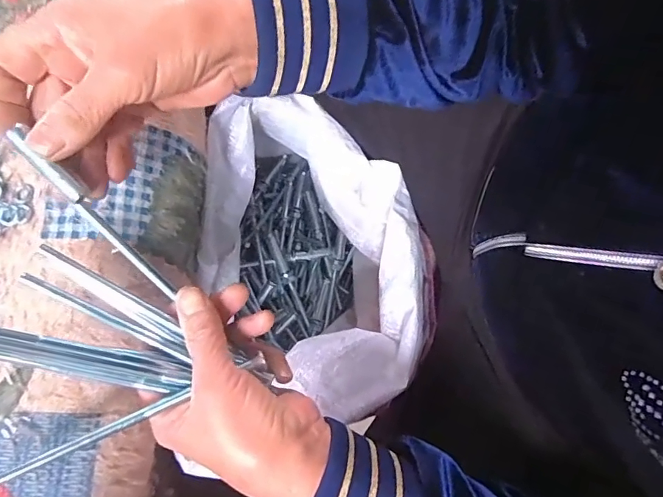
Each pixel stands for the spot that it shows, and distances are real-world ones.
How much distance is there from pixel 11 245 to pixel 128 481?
0.538 ft

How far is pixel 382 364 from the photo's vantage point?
1.192ft

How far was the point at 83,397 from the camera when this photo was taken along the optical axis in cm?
26.6

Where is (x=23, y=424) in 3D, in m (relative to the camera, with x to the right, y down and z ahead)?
(-0.174, 0.100, 0.261)

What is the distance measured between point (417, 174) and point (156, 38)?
0.28 m

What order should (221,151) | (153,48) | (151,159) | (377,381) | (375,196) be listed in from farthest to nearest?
1. (375,196)
2. (221,151)
3. (377,381)
4. (151,159)
5. (153,48)

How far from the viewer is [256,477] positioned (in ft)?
0.77

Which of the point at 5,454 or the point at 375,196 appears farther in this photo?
the point at 375,196

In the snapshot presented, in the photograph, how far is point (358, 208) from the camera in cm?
46.8

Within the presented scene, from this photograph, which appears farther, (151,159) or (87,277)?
(151,159)

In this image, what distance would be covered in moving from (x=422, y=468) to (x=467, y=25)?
26.1 cm

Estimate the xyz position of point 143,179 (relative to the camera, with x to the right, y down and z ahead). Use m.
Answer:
(-0.125, -0.046, 0.312)

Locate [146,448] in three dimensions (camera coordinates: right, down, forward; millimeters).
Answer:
(-113, 122, 282)

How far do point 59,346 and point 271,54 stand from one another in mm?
184

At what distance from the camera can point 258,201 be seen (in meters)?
0.58

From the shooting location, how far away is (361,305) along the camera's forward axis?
52.2 centimetres

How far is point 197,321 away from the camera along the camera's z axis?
9.97 inches

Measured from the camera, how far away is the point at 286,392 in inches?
10.79

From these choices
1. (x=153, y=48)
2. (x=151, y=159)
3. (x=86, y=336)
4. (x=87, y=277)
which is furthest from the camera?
(x=151, y=159)

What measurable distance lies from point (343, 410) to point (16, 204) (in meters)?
0.26

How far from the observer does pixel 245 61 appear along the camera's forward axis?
0.836 feet

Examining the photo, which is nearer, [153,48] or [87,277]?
[153,48]
